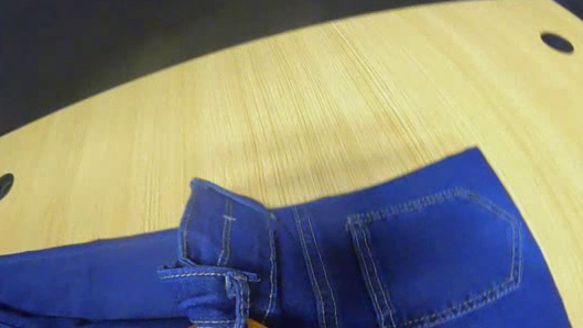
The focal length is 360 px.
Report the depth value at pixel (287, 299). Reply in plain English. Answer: 20.8 centimetres, roughly.
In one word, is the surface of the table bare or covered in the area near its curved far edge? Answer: Bare
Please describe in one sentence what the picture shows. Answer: The picture shows a blue denim garment with pale stitching and a visible pocket, lying on a light wood-grain table with a curved edge.
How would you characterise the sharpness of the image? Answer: The image is somewhat soft and lacks fine detail.
